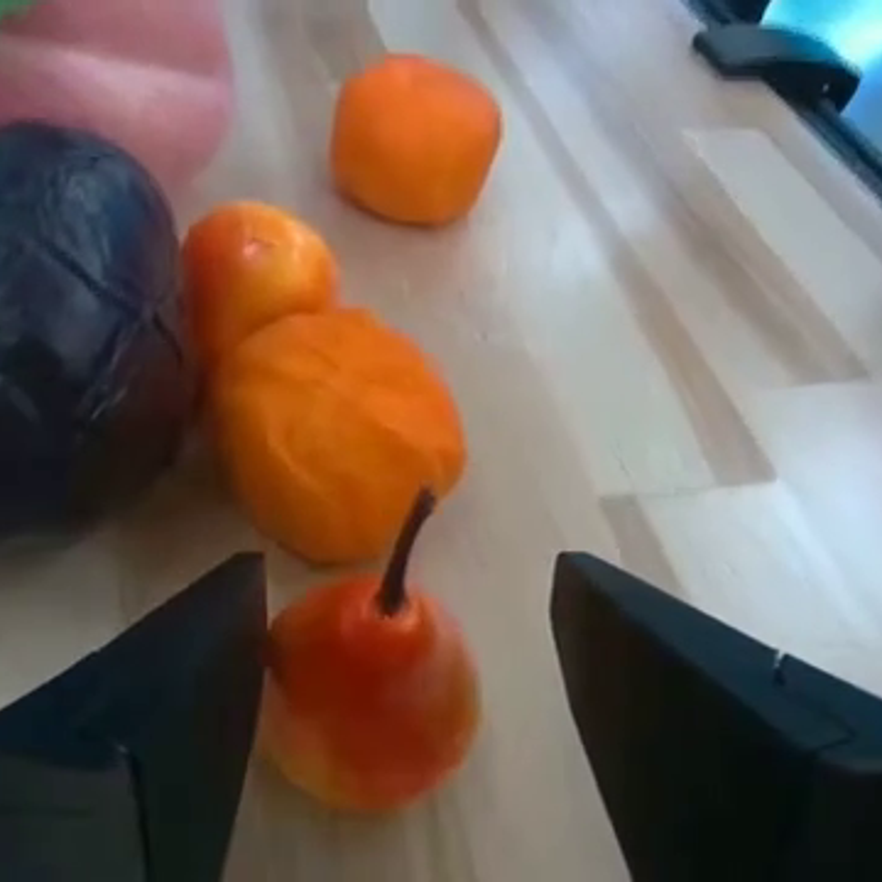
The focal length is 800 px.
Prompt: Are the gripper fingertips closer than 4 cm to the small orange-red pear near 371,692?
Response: yes

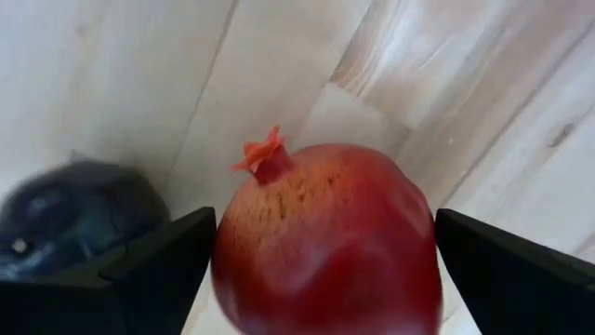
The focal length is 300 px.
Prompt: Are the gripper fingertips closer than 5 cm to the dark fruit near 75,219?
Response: no

